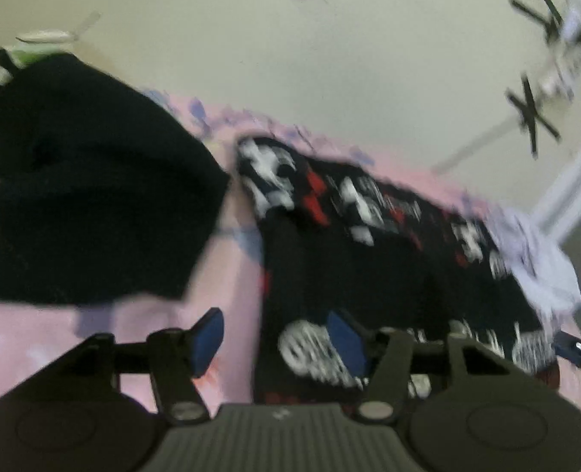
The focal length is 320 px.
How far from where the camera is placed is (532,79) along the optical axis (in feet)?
1.43

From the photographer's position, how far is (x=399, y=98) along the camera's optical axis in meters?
0.47

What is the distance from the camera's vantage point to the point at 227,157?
0.35 m

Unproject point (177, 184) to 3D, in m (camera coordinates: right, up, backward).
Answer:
(-0.079, 0.036, -0.212)

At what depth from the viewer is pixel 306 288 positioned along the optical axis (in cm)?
22.2

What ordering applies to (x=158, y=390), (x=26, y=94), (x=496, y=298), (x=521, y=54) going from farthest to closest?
(x=521, y=54) → (x=496, y=298) → (x=26, y=94) → (x=158, y=390)

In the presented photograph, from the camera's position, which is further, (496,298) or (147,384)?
(496,298)

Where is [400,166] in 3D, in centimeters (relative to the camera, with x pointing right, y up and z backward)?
(20.2, 12.7, -55.3)

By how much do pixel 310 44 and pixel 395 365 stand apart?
17.67 inches

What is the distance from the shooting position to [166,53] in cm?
38.4

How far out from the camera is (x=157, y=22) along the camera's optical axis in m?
0.35

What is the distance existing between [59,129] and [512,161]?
30.00 inches

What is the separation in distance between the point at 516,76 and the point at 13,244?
2.413ft

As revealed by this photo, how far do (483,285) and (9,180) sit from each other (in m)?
0.47

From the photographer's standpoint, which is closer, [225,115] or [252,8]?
[252,8]

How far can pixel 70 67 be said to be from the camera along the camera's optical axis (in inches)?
7.13

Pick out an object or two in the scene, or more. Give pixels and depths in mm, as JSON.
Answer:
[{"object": "pink bedsheet", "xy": [16, 340], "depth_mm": 116}, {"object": "pale wall", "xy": [273, 31], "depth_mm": 384}, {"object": "plain black garment", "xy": [93, 203], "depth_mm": 174}]

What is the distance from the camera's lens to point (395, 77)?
44.2cm
